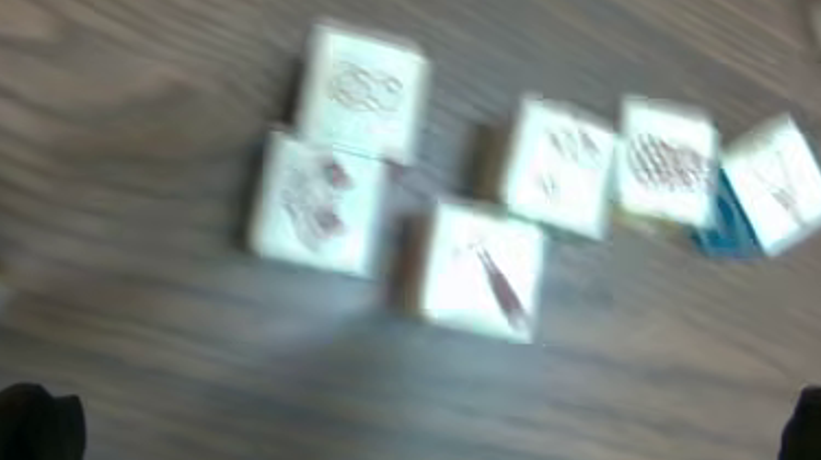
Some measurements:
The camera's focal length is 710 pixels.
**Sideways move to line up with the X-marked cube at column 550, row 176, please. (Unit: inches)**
Right by 1.6 in.

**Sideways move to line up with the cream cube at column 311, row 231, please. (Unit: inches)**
Left by 0.9 in.

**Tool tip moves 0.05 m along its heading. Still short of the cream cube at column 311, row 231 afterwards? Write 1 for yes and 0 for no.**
1

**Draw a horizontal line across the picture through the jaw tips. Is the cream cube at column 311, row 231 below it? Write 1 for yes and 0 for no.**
0.

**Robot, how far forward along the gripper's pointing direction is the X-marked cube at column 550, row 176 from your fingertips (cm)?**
10.5 cm.

